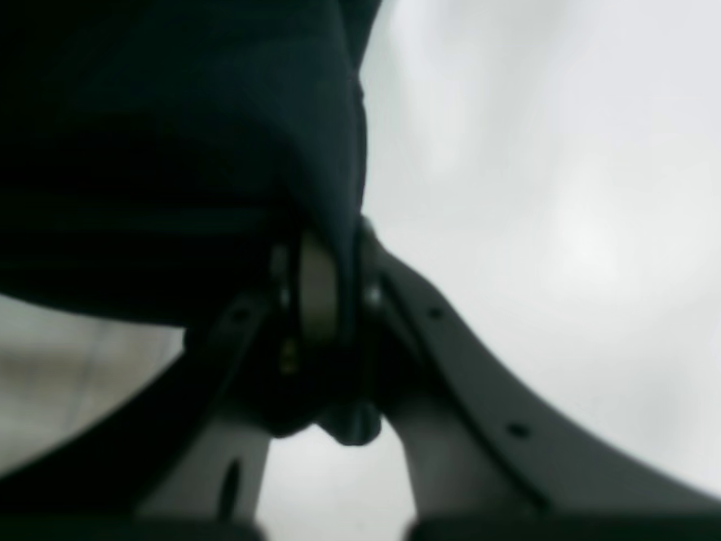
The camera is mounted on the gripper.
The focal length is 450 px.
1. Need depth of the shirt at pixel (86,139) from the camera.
14.2 cm
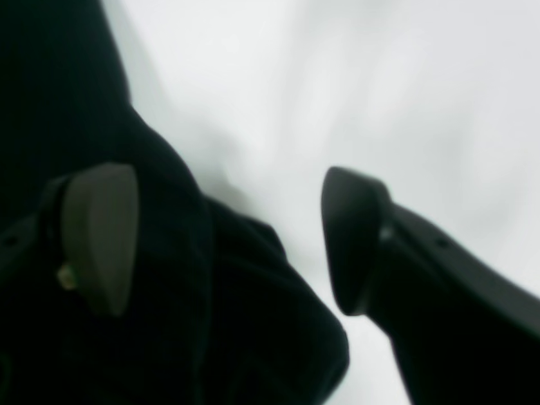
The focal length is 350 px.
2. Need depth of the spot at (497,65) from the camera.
21.2 cm
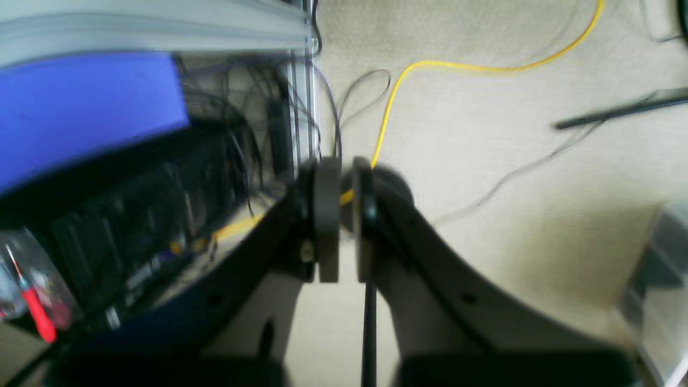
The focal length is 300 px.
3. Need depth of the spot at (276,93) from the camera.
68.5 cm
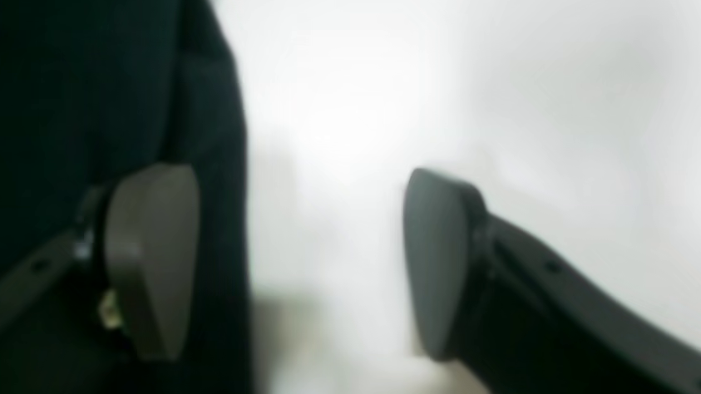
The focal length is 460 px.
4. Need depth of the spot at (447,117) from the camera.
14.6 cm
